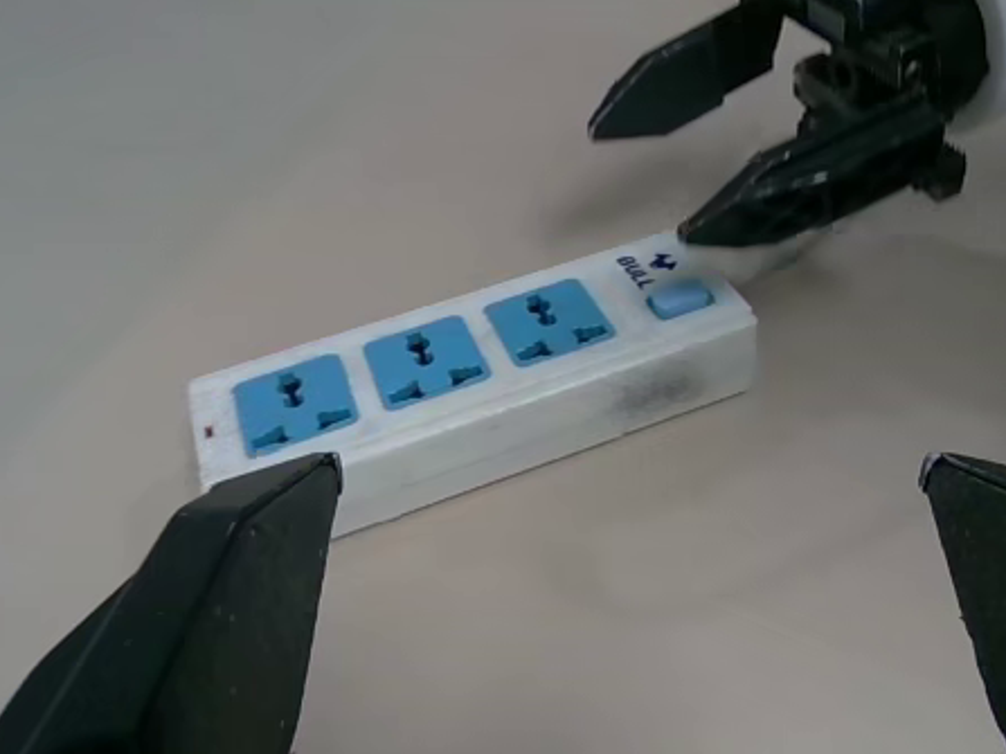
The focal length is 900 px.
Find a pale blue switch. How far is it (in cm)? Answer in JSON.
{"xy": [687, 295], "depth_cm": 28.1}
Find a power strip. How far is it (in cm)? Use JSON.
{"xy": [437, 401], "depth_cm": 26.7}
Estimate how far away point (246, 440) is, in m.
0.263
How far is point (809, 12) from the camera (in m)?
0.277
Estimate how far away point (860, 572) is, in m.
0.247
